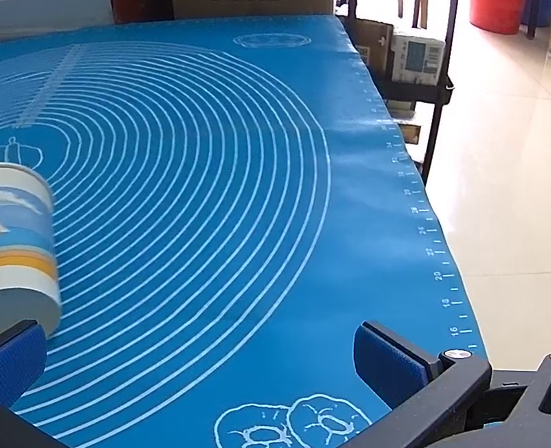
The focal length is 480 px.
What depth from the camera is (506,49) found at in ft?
5.83

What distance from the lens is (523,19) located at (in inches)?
76.36

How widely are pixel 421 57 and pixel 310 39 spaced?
26.5cm

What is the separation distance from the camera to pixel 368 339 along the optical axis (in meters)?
0.13

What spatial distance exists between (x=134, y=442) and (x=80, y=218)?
164mm

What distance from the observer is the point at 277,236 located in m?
0.29

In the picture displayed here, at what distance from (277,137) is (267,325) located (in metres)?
0.18

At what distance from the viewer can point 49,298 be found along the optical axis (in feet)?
0.68

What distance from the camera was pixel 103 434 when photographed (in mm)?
191

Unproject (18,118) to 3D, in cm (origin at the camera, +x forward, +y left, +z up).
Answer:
(41.1, 24.5, 10.2)

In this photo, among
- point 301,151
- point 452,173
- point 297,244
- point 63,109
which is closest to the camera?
point 297,244

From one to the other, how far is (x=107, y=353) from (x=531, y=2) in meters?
2.34

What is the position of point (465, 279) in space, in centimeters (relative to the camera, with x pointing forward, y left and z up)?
(86.1, -36.0, -10.3)

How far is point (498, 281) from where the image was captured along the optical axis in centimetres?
85.7

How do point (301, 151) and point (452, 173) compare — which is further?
point (452, 173)

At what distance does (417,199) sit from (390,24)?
50.3cm

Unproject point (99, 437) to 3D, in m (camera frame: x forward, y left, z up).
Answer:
(0.190, 0.075, -0.096)

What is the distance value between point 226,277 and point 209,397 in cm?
7.5

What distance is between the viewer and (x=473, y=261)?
897mm

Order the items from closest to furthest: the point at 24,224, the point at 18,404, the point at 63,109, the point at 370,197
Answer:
1. the point at 18,404
2. the point at 24,224
3. the point at 370,197
4. the point at 63,109

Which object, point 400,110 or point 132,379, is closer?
point 132,379

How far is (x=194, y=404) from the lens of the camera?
0.676ft

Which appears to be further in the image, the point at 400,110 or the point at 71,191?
the point at 400,110
